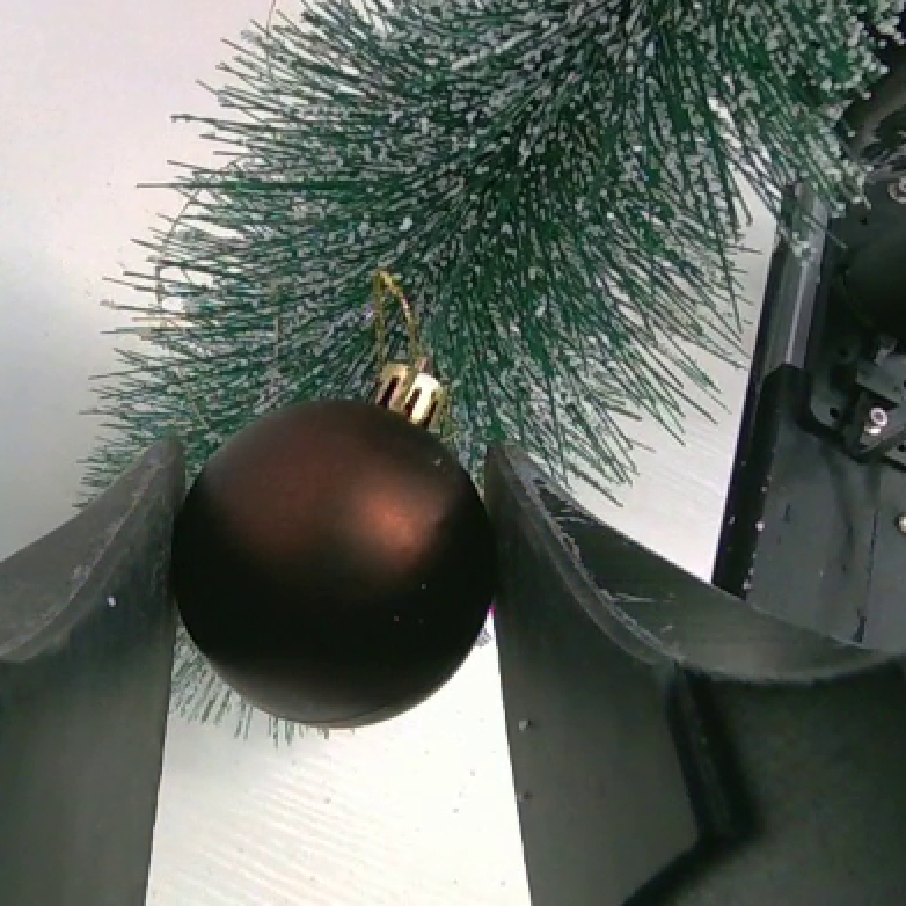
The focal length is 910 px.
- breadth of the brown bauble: 45 mm
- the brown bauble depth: 119 mm
